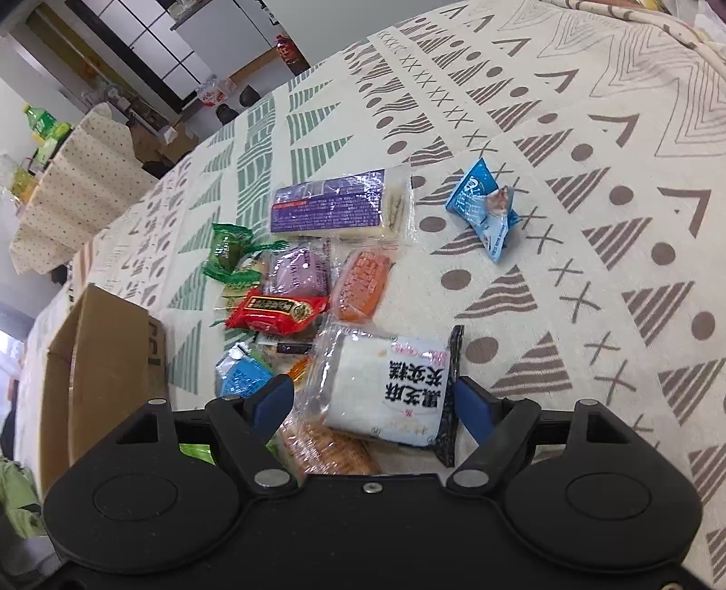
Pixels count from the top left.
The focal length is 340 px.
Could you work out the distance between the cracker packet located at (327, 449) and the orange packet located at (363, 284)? About 0.100 m
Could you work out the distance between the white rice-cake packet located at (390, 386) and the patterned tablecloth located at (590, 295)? About 0.112 m
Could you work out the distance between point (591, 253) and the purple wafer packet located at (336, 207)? About 0.170 m
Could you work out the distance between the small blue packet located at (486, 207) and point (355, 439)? About 0.145 m
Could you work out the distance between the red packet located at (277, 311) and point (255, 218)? About 0.156 m
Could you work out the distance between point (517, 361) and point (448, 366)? About 0.038 m
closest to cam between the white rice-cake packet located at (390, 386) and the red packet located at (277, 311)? The white rice-cake packet
